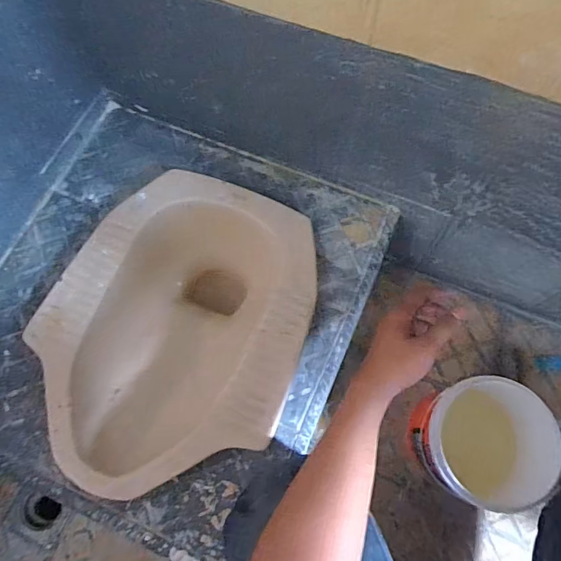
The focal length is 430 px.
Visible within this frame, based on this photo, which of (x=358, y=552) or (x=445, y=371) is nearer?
(x=358, y=552)

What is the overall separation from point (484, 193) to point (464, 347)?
0.352 metres

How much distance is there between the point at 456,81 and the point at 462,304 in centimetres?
51.1

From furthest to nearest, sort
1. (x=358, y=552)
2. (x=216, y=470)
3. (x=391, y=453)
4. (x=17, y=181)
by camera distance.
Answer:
(x=391, y=453) → (x=17, y=181) → (x=216, y=470) → (x=358, y=552)

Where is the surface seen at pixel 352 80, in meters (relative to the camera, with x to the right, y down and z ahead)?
(0.089, -0.246, 0.530)

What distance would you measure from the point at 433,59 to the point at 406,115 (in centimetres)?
9.2

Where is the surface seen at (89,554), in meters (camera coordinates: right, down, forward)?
(-0.330, 0.475, 0.747)

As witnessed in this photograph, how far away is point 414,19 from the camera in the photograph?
432mm

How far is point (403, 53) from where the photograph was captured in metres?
0.470

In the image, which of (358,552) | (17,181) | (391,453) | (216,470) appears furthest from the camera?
(391,453)

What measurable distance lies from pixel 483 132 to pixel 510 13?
0.150m

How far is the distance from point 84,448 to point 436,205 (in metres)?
0.634

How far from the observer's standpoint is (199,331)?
2.474ft

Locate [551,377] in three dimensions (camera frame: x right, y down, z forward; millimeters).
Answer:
(511, 184, 814)

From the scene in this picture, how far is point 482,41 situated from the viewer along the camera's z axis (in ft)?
1.379

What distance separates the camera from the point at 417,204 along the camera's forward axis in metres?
0.693

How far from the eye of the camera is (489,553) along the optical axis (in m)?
0.734

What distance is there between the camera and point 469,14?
15.82 inches

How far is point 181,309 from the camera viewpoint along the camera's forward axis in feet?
2.413

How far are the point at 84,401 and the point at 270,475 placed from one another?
285mm

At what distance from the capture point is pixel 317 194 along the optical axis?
29.00 inches

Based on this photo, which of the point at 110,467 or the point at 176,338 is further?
the point at 176,338

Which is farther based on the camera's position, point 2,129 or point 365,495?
point 2,129
